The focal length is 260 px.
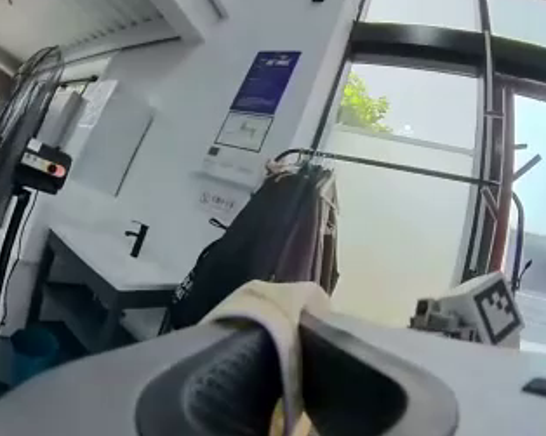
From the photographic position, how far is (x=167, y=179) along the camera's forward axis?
1.467 meters

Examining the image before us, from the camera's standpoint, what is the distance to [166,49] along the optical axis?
6.210ft

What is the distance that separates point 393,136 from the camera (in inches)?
54.46

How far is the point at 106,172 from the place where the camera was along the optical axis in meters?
1.536

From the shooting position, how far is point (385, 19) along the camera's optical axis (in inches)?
61.29

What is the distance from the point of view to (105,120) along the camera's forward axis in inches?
55.57

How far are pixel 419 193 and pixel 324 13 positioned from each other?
1250mm

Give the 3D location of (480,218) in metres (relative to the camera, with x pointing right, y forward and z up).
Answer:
(0.960, 1.028, -0.024)

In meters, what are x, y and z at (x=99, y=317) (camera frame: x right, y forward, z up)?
(-0.879, 1.198, -0.526)

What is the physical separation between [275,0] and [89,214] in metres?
1.915

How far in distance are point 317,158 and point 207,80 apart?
3.271ft

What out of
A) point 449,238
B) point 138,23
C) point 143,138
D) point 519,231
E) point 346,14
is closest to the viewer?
point 519,231

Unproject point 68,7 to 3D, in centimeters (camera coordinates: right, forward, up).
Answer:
(-230.6, 191.8, 222.7)

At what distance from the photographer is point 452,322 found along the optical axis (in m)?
0.205

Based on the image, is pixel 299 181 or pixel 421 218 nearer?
pixel 299 181

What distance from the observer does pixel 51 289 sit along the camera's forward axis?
3.815 ft

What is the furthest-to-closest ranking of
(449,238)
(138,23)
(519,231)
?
(138,23) → (449,238) → (519,231)

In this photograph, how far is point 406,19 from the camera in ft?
4.909

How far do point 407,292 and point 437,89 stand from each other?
1.222m

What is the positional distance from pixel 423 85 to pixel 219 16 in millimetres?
1633

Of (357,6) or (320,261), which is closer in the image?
(320,261)

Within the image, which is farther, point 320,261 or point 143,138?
point 143,138

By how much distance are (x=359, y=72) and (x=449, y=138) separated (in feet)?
2.472
